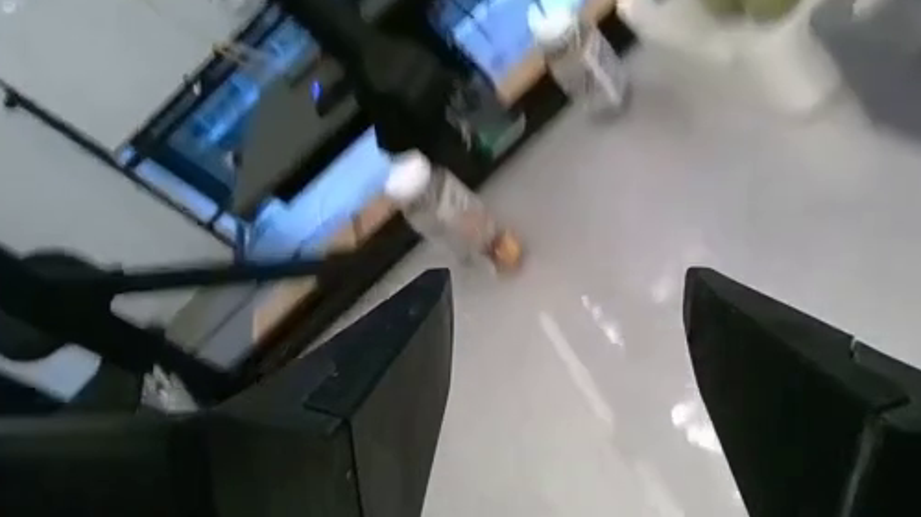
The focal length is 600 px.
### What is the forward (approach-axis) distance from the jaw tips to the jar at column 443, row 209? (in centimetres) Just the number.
37.5

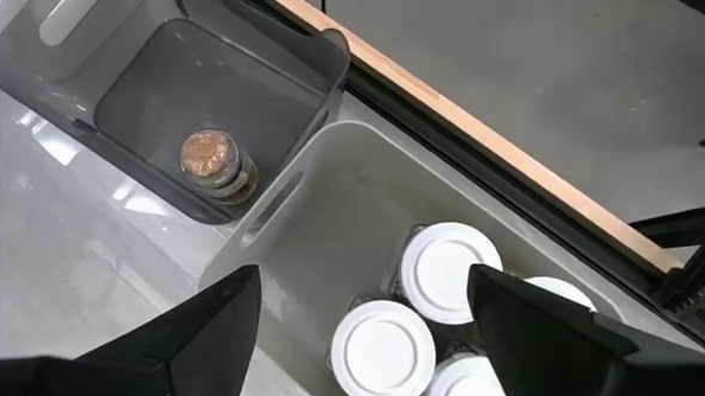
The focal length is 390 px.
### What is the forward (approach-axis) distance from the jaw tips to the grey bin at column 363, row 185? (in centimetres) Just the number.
18.5

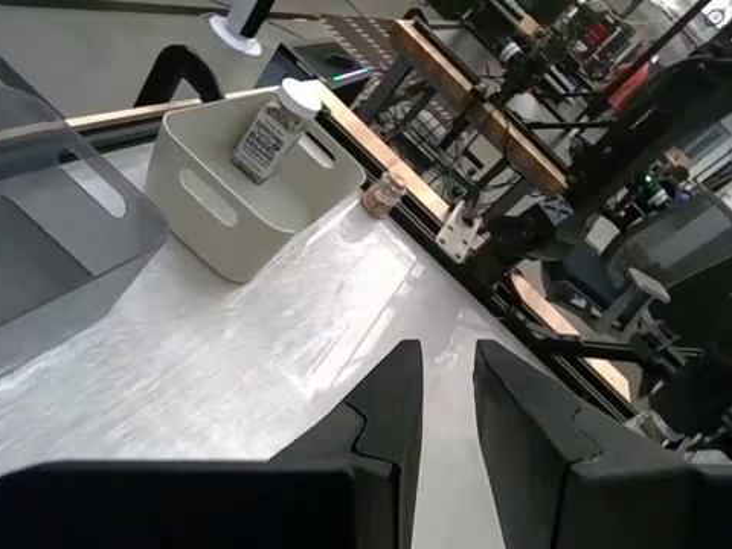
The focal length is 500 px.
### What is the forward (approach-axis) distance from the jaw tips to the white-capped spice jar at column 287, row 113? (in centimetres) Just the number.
42.3

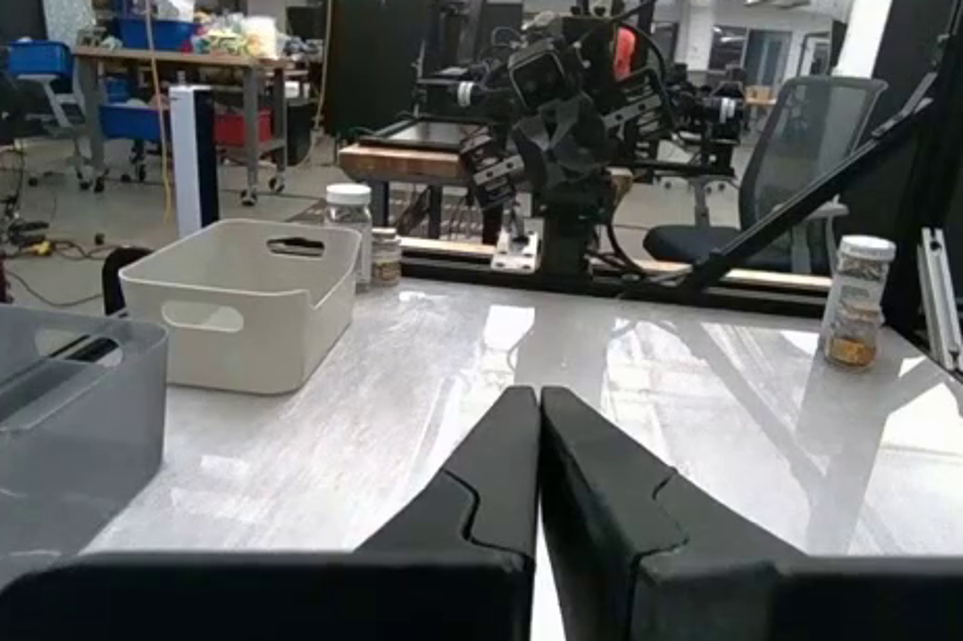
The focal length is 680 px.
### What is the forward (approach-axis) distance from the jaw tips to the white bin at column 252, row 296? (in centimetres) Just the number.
33.7

